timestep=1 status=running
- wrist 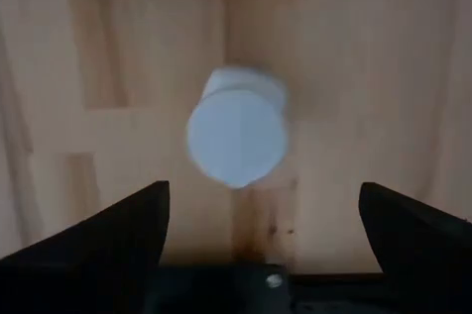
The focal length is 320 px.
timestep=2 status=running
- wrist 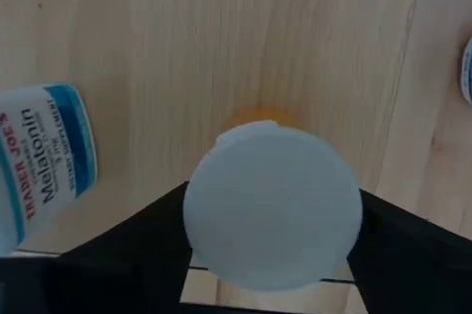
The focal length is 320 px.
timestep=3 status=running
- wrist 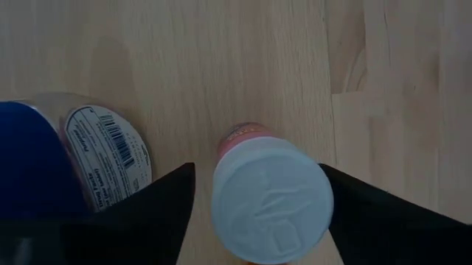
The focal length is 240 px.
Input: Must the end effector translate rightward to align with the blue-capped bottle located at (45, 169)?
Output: no
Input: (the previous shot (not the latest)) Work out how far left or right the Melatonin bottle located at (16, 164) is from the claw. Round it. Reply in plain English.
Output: Around 3 inches left.
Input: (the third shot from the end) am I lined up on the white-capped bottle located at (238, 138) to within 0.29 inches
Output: no
